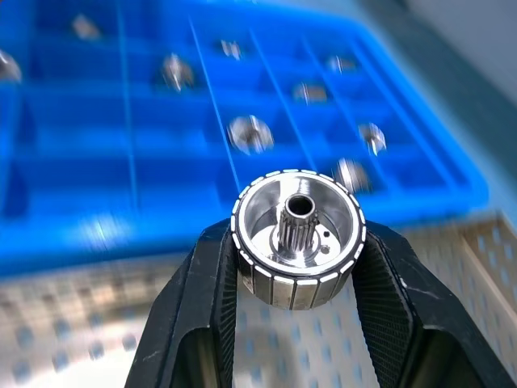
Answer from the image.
I need the width of the metal roller. [cm] Number only.
3.3
